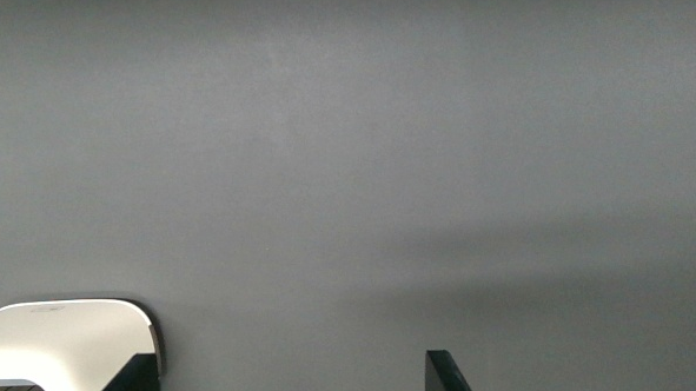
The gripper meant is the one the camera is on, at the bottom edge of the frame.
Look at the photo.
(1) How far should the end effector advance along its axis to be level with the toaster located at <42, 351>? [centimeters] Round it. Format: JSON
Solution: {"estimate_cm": 26}
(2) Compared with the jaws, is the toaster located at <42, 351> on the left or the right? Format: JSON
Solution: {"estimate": "left"}
